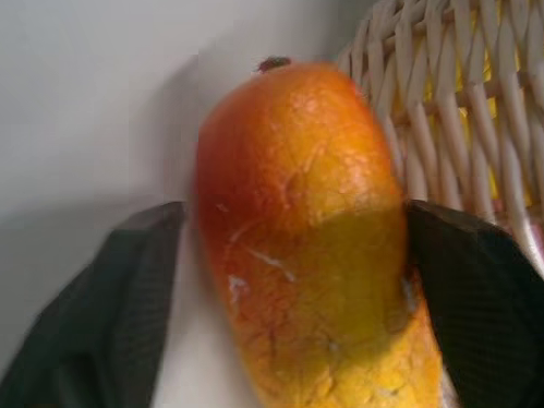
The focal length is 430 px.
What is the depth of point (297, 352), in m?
0.085
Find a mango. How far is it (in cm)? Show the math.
Location: (301, 243)
Edge pixels: (213, 285), (406, 241)
Span in pixels = √((406 − 213)² + (285 − 241)²) = 198 px
True span ≈ 4.2 cm
Depth = focal length × true span ÷ span in pixels = 430 × 4.2 ÷ 198 = 9.1 cm
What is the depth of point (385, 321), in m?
0.085
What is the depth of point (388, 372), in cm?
8.4
